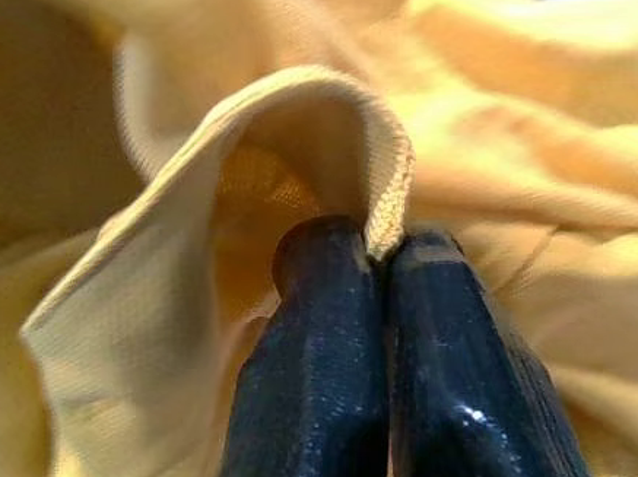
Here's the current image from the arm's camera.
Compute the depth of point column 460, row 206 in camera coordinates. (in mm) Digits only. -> 105
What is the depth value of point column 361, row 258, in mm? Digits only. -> 76
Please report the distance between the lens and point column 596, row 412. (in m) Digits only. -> 0.123
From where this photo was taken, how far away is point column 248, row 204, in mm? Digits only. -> 100
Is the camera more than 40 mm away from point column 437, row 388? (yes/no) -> yes
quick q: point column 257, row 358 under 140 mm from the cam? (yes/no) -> yes
